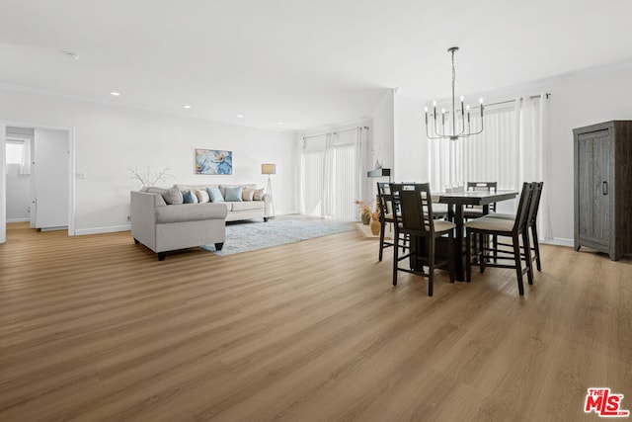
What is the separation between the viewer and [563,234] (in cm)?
452

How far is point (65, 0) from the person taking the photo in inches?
104

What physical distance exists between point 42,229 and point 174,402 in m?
7.09

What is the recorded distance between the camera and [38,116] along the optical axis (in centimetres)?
520

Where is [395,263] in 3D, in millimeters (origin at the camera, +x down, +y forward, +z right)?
(478, 2734, 727)

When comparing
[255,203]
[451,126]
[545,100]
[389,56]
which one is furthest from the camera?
[255,203]

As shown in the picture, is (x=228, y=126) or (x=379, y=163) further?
(x=228, y=126)

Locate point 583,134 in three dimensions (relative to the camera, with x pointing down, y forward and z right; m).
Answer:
(-1.01, 3.96, 3.53)

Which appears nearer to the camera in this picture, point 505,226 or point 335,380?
point 335,380

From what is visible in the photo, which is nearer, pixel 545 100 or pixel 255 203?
pixel 545 100

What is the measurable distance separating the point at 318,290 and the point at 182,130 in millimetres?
5904

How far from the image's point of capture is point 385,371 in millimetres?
1478

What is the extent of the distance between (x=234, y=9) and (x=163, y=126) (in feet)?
15.4

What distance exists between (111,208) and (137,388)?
5820 mm

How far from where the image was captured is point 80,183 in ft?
18.6

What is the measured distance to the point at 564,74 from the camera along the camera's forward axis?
171 inches

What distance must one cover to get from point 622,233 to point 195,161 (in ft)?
25.1

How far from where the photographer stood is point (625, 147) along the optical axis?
3.54 meters

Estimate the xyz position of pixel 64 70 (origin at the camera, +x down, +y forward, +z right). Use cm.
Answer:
(-202, 430, -361)

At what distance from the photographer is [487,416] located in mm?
1178

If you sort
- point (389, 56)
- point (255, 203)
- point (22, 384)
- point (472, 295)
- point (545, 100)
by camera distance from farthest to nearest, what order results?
1. point (255, 203)
2. point (545, 100)
3. point (389, 56)
4. point (472, 295)
5. point (22, 384)

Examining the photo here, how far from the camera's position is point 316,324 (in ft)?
6.53

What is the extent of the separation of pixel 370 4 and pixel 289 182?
263 inches
